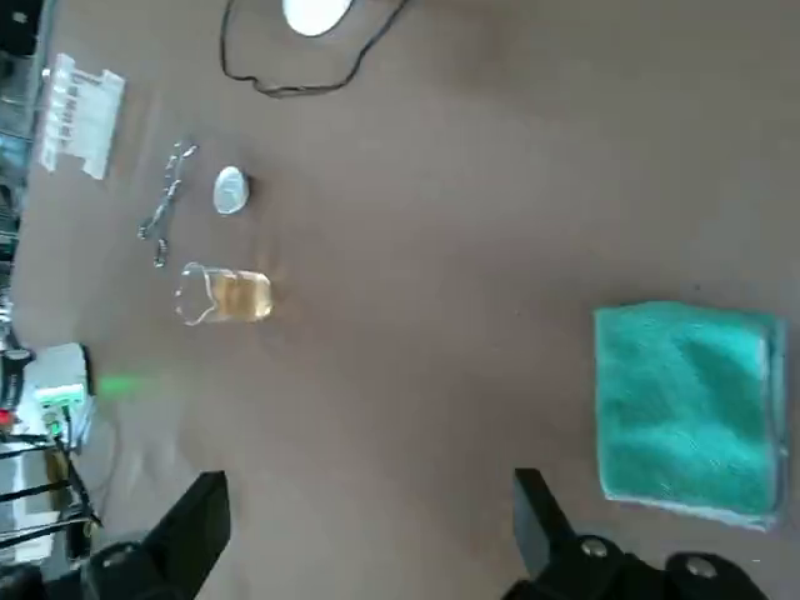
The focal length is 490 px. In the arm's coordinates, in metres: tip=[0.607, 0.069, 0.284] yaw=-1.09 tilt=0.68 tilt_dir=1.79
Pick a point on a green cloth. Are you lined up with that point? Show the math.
Green cloth: pixel (690, 390)
Spot straight below the gripper: (612, 386)
Gap right in the image ~ 0.054 m
Gap up in the image ~ 0.001 m
Image right, in the arm's axes = (cos(yaw), sin(yaw)) = (cos(-1.09), sin(-1.09)) = (0.462, -0.887)
Image up, in the arm's axes = (-sin(yaw), cos(yaw)) = (0.887, 0.462)
Move = gap right * image right + gap up * image up = 0.054 * (0.462, -0.887) + 0.001 * (0.887, 0.462) = (0.026, -0.047) m
New position = tip + move = (0.607, 0.069) + (0.026, -0.047) = (0.633, 0.022) m
Distance to move = sqrt(0.026**2 + (-0.047)**2) = 0.054 m
Lined up (within 0.02 m)? 0.054 >= 0.02, so no
